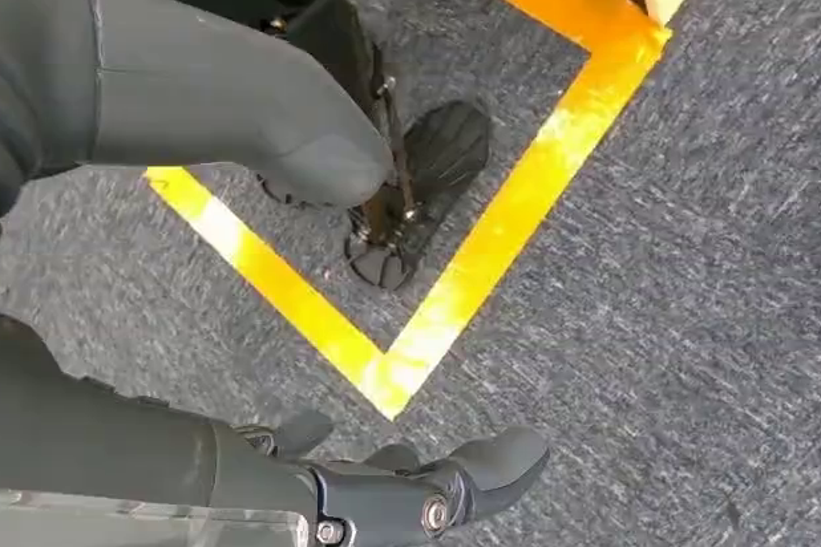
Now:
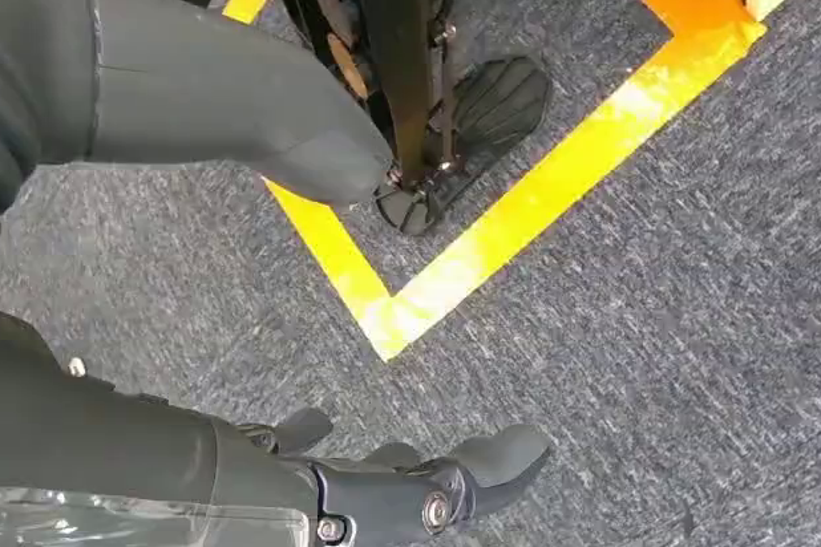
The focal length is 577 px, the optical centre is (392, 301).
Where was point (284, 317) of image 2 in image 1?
[282, 399]
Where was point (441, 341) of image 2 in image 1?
[443, 386]
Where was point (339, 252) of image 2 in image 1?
[323, 322]
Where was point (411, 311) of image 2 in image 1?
[406, 363]
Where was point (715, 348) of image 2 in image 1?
[709, 330]
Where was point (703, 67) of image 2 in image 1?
[626, 75]
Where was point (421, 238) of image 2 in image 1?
[401, 290]
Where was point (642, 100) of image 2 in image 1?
[578, 115]
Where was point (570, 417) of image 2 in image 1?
[587, 432]
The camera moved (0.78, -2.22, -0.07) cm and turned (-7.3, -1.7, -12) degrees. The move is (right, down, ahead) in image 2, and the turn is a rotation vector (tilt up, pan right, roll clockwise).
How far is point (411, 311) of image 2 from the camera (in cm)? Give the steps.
Match in image 1: (406, 363)
Lens distortion: small
Corrected for the turn = (406, 363) rotated by (7.3, 1.7, 12) degrees = (417, 293)
Parallax in y = 293 - 311 = -18 px
Pixels from centre = 293 - 301 = -8 px
Depth = (focal length * move down - pixels from centre * move ahead) / parallax = (577 * (-2.22) - (-8) * (-0.07)) / (-18) = (-1280.94 - 0.56) / (-18) = -1281.5 / (-18) = 71.2 cm
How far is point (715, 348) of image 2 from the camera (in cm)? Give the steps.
Match in image 1: (709, 330)
Lens distortion: small
Corrected for the turn = (709, 330) rotated by (7.3, 1.7, 12) degrees = (724, 325)
Parallax in y = 325 - 348 = -23 px
Pixels from centre = 325 - 301 = 24 px
Depth = (focal length * move down - pixels from centre * move ahead) / parallax = (577 * (-2.22) - 24 * (-0.07)) / (-23) = (-1280.94 - (-1.68)) / (-23) = -1279.26 / (-23) = 55.6 cm
